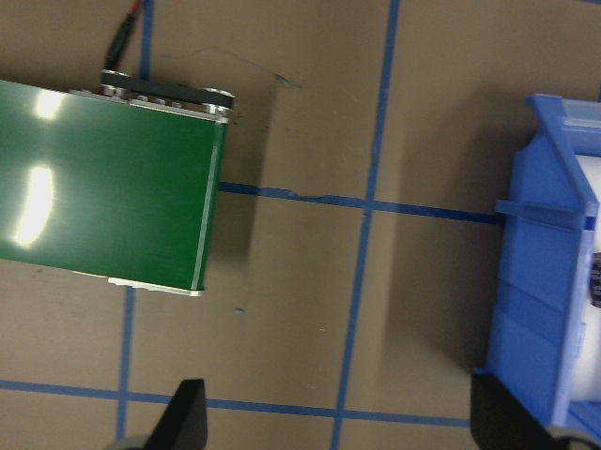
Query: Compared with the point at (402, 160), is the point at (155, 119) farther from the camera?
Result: no
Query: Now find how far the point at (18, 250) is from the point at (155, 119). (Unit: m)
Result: 0.166
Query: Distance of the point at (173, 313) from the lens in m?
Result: 0.465
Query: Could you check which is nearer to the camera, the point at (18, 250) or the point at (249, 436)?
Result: point at (18, 250)
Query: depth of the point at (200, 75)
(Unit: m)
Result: 0.432
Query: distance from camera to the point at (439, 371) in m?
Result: 0.498
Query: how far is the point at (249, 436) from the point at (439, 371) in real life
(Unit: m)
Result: 0.230
